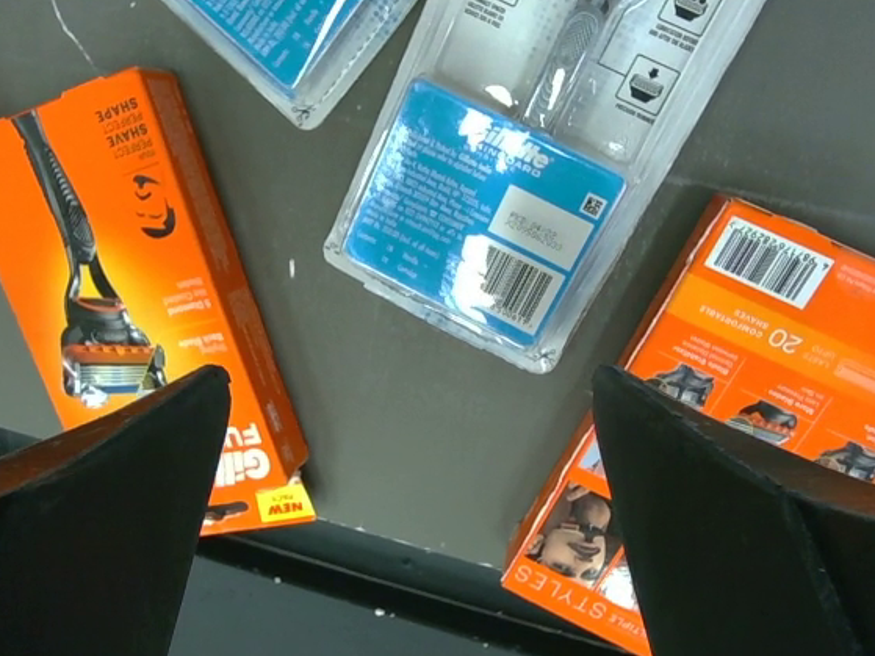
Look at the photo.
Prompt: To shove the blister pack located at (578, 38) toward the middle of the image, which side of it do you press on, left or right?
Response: Right

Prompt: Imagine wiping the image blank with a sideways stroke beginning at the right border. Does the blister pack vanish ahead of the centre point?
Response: Yes

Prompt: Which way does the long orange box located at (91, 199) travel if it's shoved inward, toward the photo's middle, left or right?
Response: Right

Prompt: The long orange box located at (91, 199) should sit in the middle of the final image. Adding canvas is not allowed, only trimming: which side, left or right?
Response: Right

